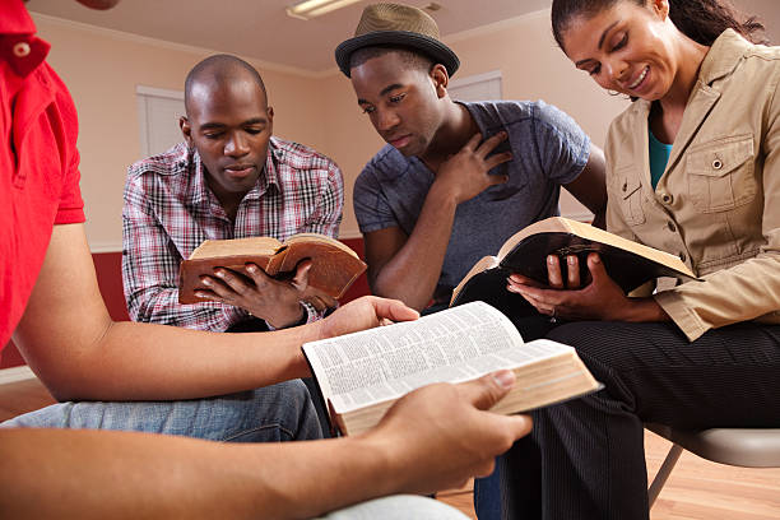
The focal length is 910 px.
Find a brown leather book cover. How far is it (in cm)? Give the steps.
Location: (274, 263)
Edge pixels: (180, 265), (362, 261)
Size in the image = √((362 − 180)² + (265 − 261)²) = 182 px
Physical size ≈ 27.5 cm
Distance from the camera = focal length × physical size / size in the image = 910 × 27.5 / 182 = 137.5 cm
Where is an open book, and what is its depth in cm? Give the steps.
Location: (439, 358)
Edge pixels: (311, 368), (579, 358)
Size in the image = √((579 − 311)² + (368 − 358)²) = 268 px
Physical size ≈ 27.4 cm
Distance from the camera = focal length × physical size / size in the image = 910 × 27.4 / 268 = 93.0 cm
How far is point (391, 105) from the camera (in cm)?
174.8
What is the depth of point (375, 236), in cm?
189.3
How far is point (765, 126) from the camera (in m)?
1.278
